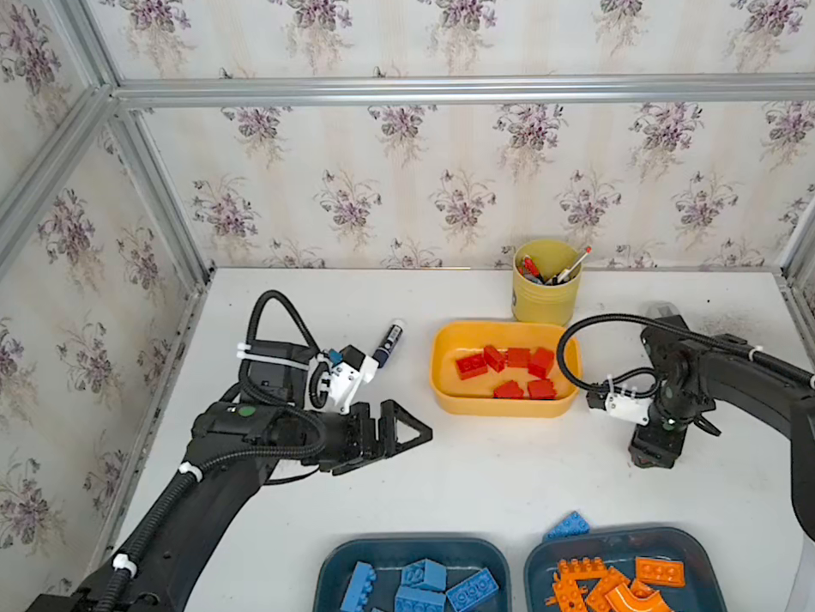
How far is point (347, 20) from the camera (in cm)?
92.1
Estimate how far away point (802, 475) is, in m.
0.551
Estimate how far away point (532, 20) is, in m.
0.934
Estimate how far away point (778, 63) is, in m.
0.987
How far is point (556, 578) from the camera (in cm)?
83.9
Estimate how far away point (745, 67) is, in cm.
99.4
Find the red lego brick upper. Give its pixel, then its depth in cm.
(470, 367), 106.3 cm
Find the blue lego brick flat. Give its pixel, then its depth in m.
(363, 578), 0.822 m
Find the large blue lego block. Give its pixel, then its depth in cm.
(480, 584), 83.1 cm
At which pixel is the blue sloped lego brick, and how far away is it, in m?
(430, 574), 0.829 m
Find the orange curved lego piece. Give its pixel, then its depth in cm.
(634, 607), 80.9 cm
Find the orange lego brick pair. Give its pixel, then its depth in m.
(672, 573), 0.847 m
